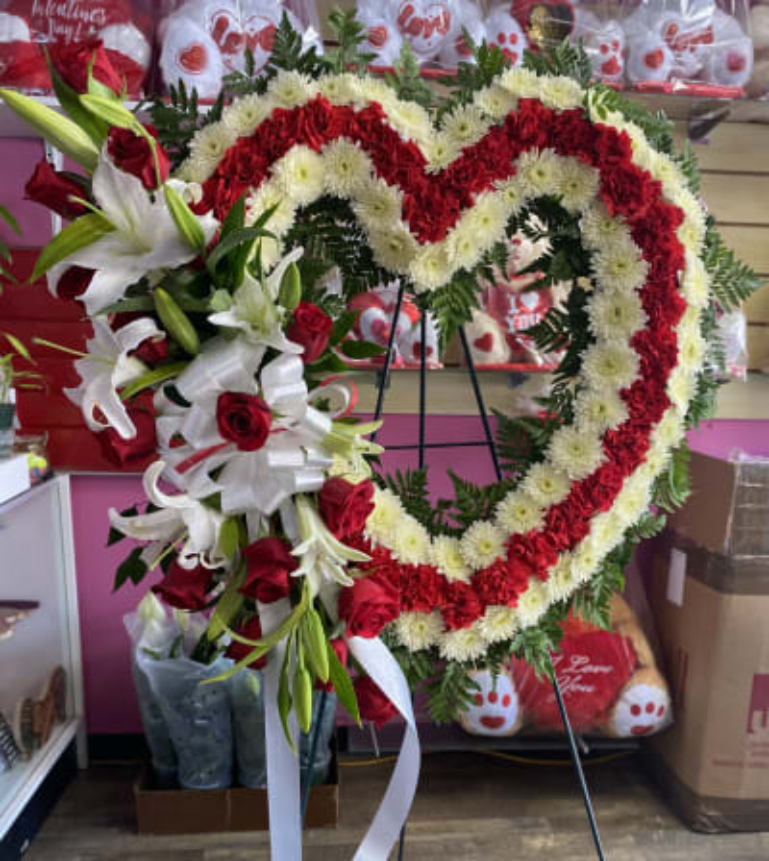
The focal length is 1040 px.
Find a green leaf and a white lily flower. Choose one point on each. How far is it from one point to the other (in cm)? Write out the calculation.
Green leaf: pixel (343, 685), depth: about 98.9 cm
White lily flower: pixel (129, 237), depth: about 92.1 cm
Difference in the image plane: about 45.5 cm
Depth difference = 98.9 - 92.1 = 6.8 cm
Total distance = sqrt(difference in the image plane^2 + depth difference^2) = sqrt(45.5^2 + 6.8^2) = 46.0 cm
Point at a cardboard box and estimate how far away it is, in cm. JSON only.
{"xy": [222, 808], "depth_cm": 176.8}
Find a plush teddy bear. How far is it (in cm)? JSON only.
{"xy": [585, 685], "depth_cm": 182.8}
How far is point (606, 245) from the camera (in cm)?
114.1
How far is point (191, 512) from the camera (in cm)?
96.7
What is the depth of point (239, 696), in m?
1.75
